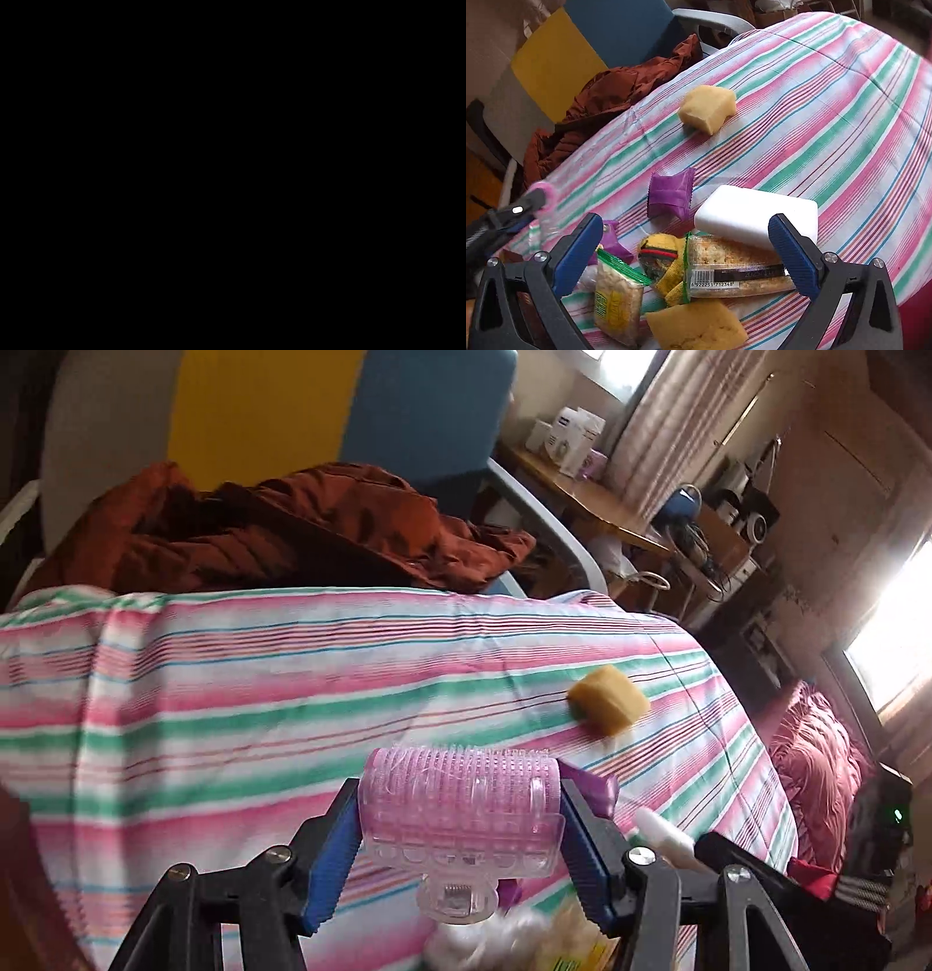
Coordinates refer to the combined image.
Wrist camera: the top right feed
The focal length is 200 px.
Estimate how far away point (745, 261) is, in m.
0.131
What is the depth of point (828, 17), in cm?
29.6
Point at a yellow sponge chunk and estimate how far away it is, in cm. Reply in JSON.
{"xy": [707, 108], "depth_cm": 23.9}
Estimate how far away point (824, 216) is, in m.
0.146
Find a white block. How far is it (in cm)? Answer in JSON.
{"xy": [754, 214], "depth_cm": 13.9}
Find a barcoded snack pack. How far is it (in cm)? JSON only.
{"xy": [735, 272], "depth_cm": 12.6}
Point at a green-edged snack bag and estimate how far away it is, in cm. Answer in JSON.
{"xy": [618, 295], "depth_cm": 14.1}
